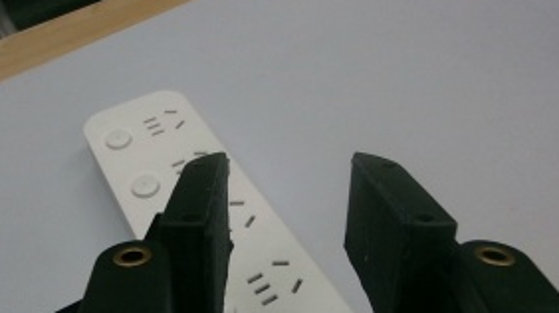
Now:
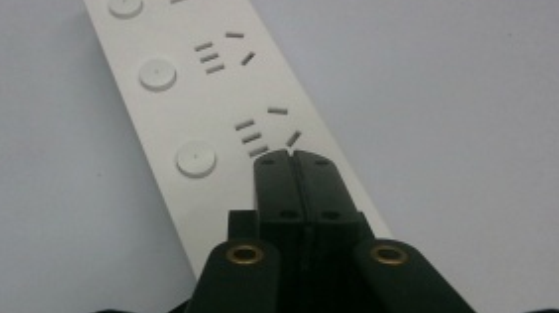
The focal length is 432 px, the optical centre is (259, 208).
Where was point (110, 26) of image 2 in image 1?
[107, 155]
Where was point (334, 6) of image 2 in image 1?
[276, 126]
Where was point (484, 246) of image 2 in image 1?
hidden
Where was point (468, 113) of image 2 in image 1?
hidden
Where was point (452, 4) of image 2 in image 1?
[365, 115]
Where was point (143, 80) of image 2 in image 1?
[134, 190]
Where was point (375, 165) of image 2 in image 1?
[319, 237]
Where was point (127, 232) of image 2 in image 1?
hidden
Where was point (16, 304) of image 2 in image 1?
out of view
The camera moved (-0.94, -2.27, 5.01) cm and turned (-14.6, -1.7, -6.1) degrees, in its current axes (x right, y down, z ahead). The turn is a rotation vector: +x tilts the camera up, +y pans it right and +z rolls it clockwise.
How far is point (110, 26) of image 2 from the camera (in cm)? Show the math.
In image 1: (107, 155)
Lens distortion: small
Without the rotation = (107, 155) rotated by (14.6, 1.7, 6.1) degrees = (124, 22)
Shift in x = 124 - 110 = 14 px
Pixels from centre = 124 - 259 = -135 px
Depth = (focal length · move right - pixels from centre · move ahead) / shift = (432 · (-0.94) - (-135) · 5.01) / 14 = (-406.08 - (-676.35)) / 14 = 270.27 / 14 = 19.3 cm
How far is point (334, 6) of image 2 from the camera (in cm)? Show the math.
In image 1: (276, 126)
Lens distortion: small
Without the rotation = (276, 126) rotated by (14.6, 1.7, 6.1) degrees = (307, 7)
Shift in x = 307 - 334 = -27 px
Pixels from centre = 307 - 259 = 48 px
Depth = (focal length · move right - pixels from centre · move ahead) / shift = (432 · (-0.94) - 48 · 5.01) / (-27) = (-406.08 - 240.48) / (-27) = -646.56 / (-27) = 23.9 cm
